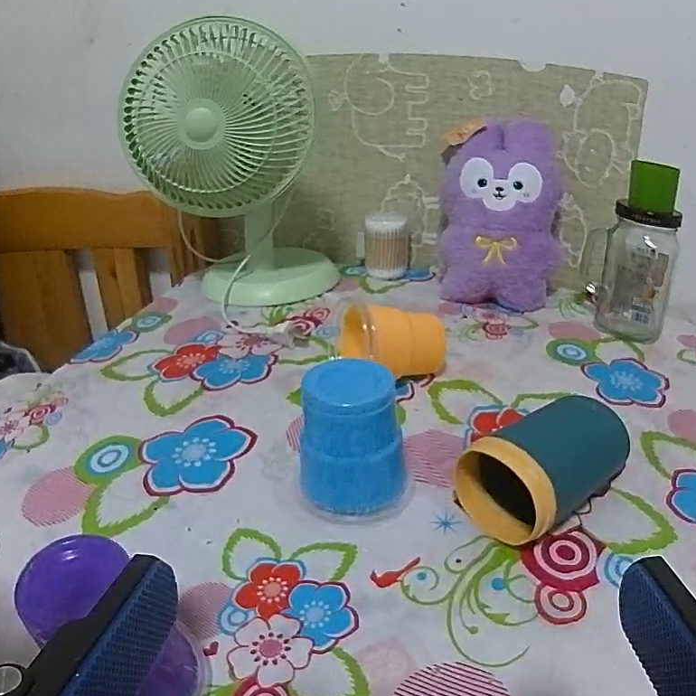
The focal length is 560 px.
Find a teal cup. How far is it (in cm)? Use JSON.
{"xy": [543, 479], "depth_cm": 28.6}
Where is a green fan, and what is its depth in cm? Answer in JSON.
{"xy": [215, 126], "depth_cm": 46.7}
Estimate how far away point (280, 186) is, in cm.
53.4
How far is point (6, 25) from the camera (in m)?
0.624
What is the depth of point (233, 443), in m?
0.391
